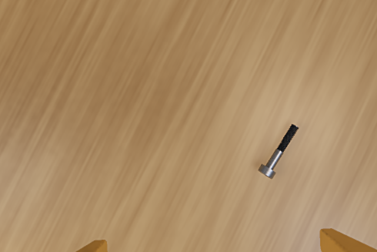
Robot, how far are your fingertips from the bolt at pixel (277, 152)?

4.4 inches

